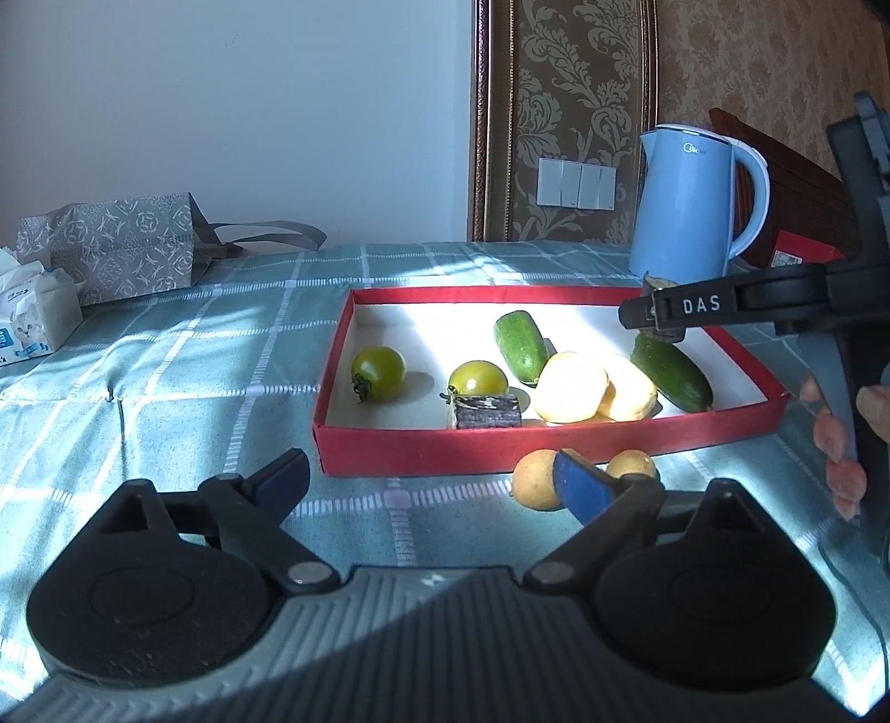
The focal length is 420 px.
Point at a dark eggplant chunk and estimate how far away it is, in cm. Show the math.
Position in the image: (488, 412)
Edges: (453, 411), (522, 411)
Apparent span = 522 - 453 = 69 px
Real span: about 3.4 cm
Distance from the camera = focal length * real span / apparent span = 420 * 3.4 / 69 = 20.7 cm
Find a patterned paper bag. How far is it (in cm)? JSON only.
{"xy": [115, 246], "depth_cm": 38.9}
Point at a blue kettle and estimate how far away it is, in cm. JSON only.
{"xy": [691, 206], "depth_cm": 45.0}
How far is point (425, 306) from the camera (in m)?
0.356
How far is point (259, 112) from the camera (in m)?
0.589
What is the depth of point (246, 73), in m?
0.549
